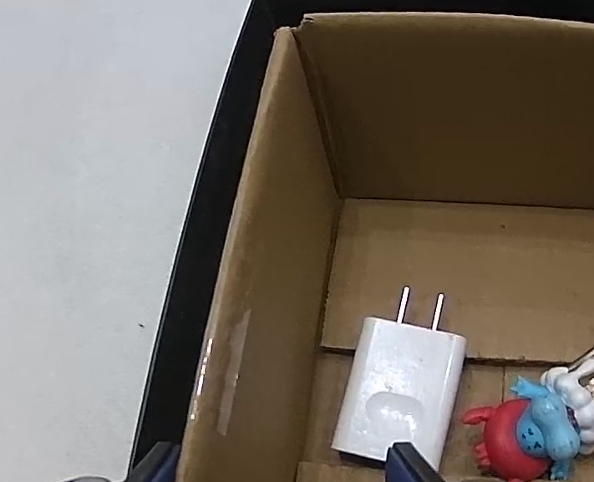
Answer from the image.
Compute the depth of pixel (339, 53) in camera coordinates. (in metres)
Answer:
That's 0.188 metres.
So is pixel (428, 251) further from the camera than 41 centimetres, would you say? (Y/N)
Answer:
N
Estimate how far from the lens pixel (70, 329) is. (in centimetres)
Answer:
Depth: 26.1 centimetres.
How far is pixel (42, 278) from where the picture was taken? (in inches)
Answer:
Estimated at 11.1 inches.
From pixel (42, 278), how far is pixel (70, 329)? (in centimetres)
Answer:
approx 3.7 centimetres
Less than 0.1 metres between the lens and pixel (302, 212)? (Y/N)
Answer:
N
